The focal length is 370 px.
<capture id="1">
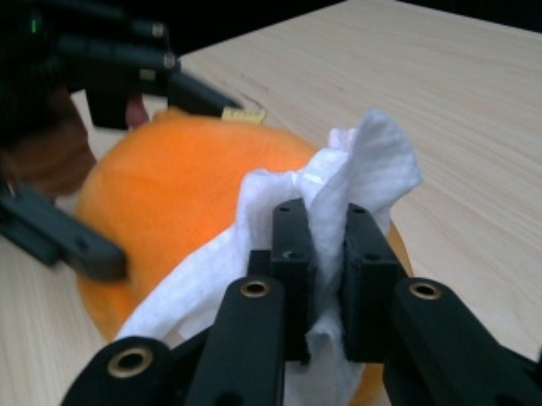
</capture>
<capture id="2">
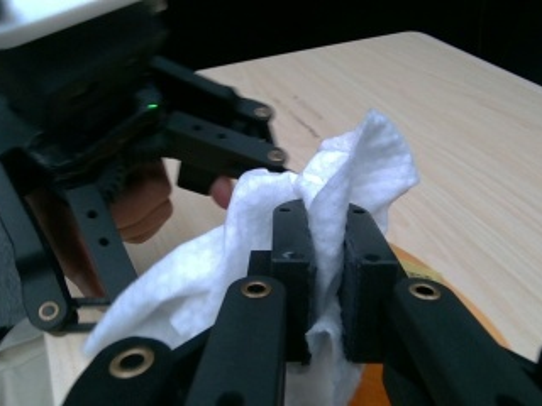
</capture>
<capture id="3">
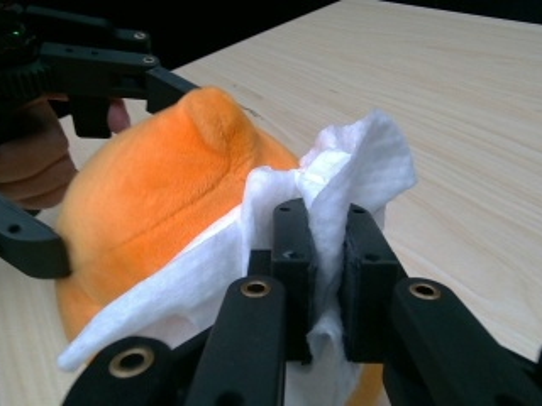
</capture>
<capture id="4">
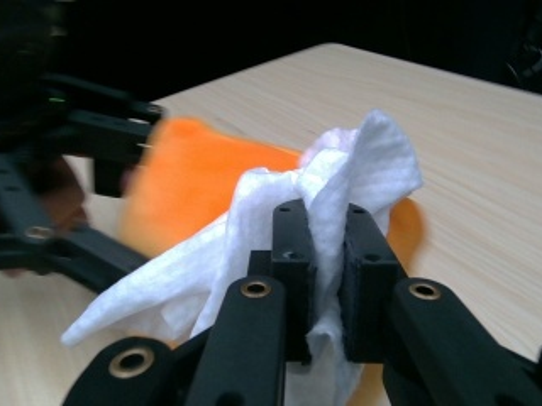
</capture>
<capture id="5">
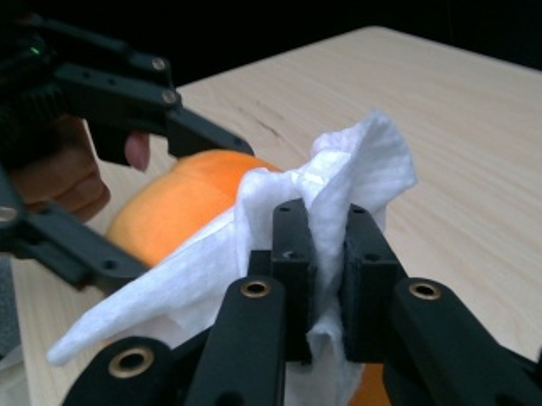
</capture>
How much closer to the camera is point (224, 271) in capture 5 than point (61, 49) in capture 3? 6.8 centimetres
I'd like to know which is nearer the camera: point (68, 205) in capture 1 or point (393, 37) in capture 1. point (68, 205) in capture 1
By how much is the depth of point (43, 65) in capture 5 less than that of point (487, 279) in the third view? 4.7 centimetres
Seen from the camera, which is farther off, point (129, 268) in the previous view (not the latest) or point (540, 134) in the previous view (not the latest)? point (540, 134) in the previous view (not the latest)
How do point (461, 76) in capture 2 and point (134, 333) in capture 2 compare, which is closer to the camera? point (134, 333) in capture 2
